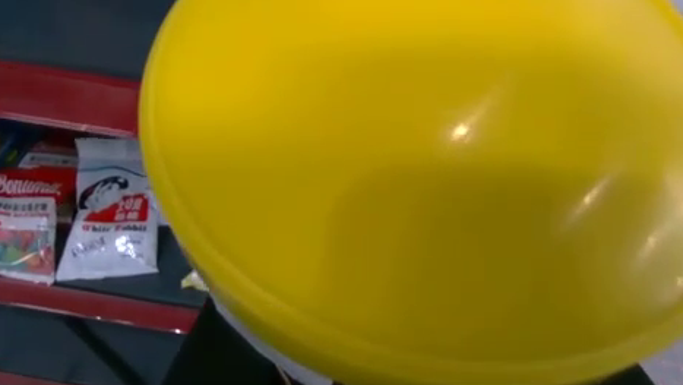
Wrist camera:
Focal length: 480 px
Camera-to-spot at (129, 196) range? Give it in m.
Somewhere near 0.691 m.
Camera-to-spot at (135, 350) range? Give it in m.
Somewhere near 0.991 m.
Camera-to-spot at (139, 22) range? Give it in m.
Somewhere near 0.356 m.
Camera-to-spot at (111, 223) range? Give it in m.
Somewhere near 0.676 m.
